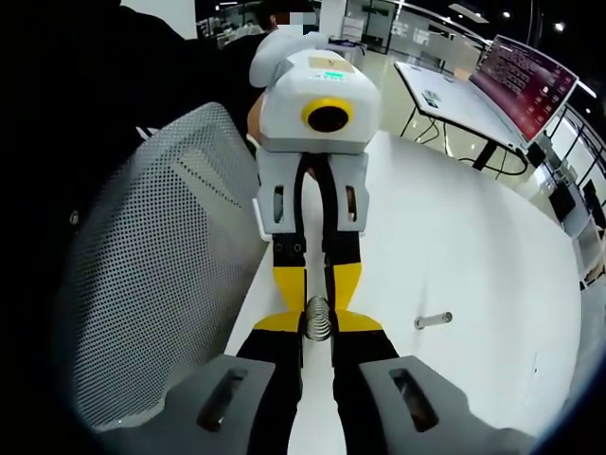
1. What is the depth value of the point at 417,204? Round it. Write numbers in words.
thirty centimetres
2. What distance separates the point at 417,204 from the point at 459,300? Round it. Write numbers in words.
seventeen centimetres
3. If you stretched a string from the point at 309,178 straight to the point at 425,315, how long would it be? Round it. Write numbers in words.
twenty-six centimetres
